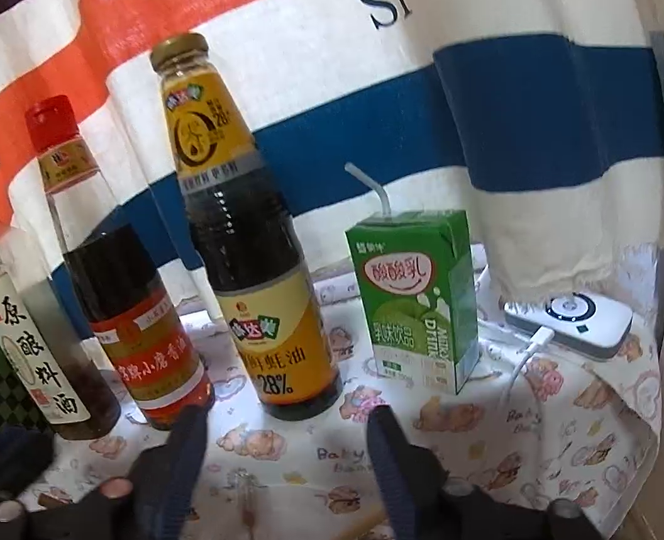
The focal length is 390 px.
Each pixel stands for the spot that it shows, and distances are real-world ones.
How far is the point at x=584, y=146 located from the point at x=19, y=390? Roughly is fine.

The point at x=19, y=390 lies at a distance from the point at x=584, y=146 of about 43 cm.

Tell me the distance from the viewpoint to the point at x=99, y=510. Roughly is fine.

From the viewpoint of this photo, the point at x=99, y=510 is 6 cm away.

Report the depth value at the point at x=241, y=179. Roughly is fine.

In this image, the depth of the point at x=241, y=179 is roughly 19 cm.

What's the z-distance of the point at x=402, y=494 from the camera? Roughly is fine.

The depth of the point at x=402, y=494 is 8 cm.

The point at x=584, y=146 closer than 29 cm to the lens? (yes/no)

yes

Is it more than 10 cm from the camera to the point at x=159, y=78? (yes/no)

yes

